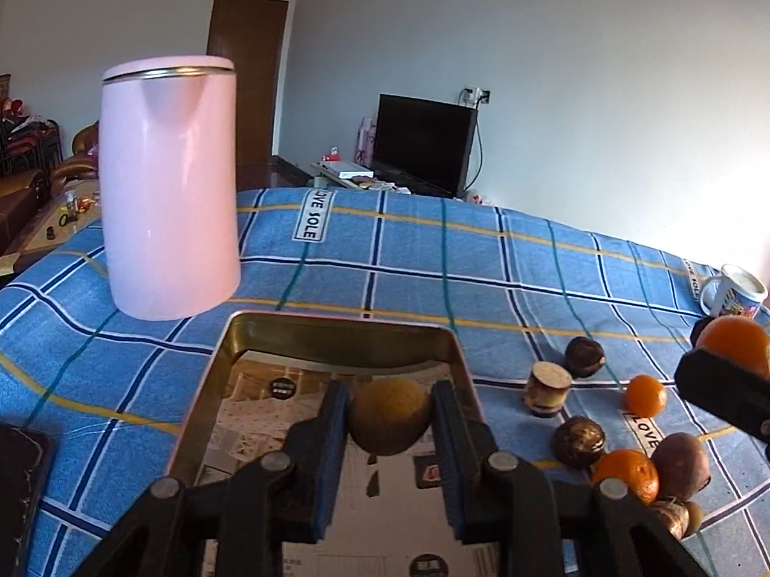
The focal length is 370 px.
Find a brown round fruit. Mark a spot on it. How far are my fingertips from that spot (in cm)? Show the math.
Where the fingertips would meet: at (388, 395), depth ≈ 13.1 cm
Brown round fruit: at (389, 415), depth ≈ 10.4 cm
Ahead = object depth - fingertip depth = 10.4 - 13.1 = -2.7 cm
Right of the fingertips ≈ 0.0 cm
Down from the fingertips ≈ -0.1 cm
Distance = sqrt(ahead^2 + right^2 + down^2) = sqrt((-2.7)^2 + 0.0^2 + (-0.1)^2) = 2.7 cm
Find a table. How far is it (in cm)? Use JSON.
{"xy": [520, 272], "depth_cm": 42.4}
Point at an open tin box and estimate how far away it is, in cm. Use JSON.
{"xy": [338, 329], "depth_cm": 24.4}
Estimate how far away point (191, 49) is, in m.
2.828
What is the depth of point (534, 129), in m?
1.417
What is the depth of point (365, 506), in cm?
17.3
